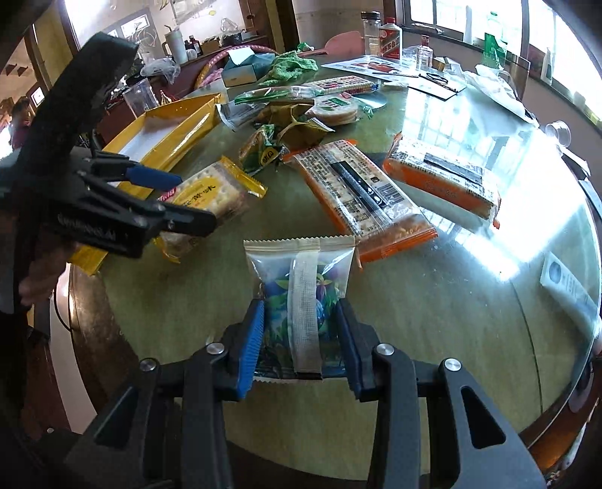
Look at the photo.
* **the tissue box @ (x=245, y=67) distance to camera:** 386 mm.
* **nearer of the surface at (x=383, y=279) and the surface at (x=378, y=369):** The surface at (x=378, y=369).
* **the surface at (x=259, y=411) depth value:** 131 mm.
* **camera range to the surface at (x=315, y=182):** 170 mm.
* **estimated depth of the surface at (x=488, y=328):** 130 mm.
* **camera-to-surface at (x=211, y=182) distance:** 187 mm.
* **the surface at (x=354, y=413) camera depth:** 122 mm.
